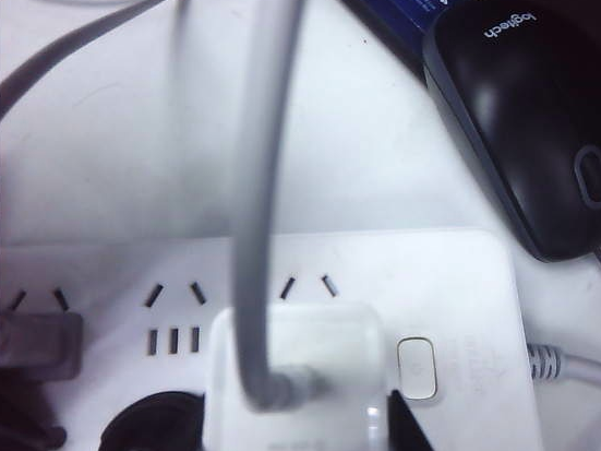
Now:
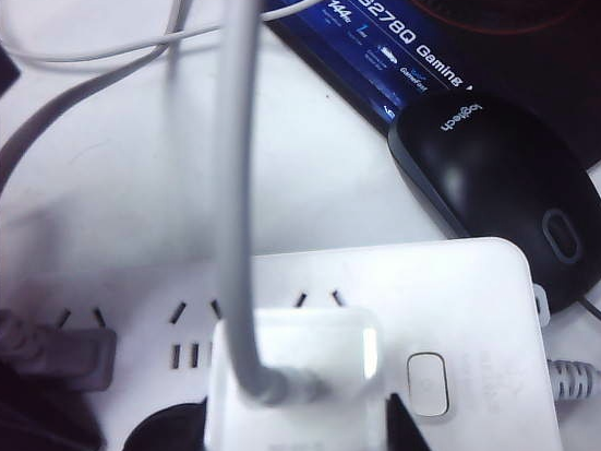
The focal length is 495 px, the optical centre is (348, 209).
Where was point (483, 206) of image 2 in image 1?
[512, 135]
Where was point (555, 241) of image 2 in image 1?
[586, 182]
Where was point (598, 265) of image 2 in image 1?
out of view
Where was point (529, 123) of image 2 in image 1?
[577, 45]
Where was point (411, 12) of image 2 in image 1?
out of view
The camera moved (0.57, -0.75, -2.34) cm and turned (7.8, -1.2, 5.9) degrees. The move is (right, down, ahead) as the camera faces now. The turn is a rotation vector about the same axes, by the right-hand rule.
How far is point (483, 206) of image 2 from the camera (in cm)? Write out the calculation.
Match in image 1: (512, 135)
Lens distortion: small
Corrected for the turn = (512, 135) rotated by (-7.8, 1.2, -5.9) degrees = (516, 186)
Shift in x = 516 - 483 = 33 px
Pixels from centre = 516 - 348 = 168 px
Depth = (focal length * move right - pixels from centre * move ahead) / shift = (495 * 0.57 - 168 * (-2.34)) / 33 = (282.15 - (-393.12)) / 33 = 675.27 / 33 = 20.5 cm
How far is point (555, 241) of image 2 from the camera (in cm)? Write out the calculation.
Match in image 1: (586, 182)
Lens distortion: small
Corrected for the turn = (586, 182) rotated by (-7.8, 1.2, -5.9) degrees = (598, 224)
Shift in x = 598 - 555 = 43 px
Pixels from centre = 598 - 348 = 250 px
Depth = (focal length * move right - pixels from centre * move ahead) / shift = (495 * 0.57 - 250 * (-2.34)) / 43 = (282.15 - (-585)) / 43 = 867.15 / 43 = 20.2 cm
